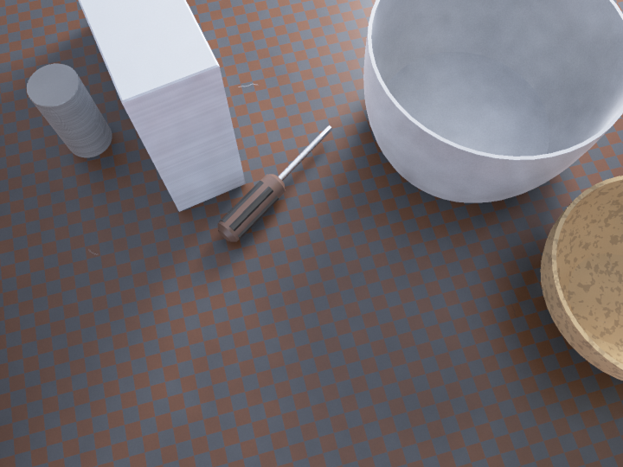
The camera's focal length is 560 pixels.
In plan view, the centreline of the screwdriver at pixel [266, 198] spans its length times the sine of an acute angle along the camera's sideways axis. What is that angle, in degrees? 39
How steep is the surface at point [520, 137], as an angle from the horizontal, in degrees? 0
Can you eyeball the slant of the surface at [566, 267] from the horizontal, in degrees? 36
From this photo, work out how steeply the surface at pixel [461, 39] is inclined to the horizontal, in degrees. 68
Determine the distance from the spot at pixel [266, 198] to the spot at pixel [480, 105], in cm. 17
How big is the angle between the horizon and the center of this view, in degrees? 69
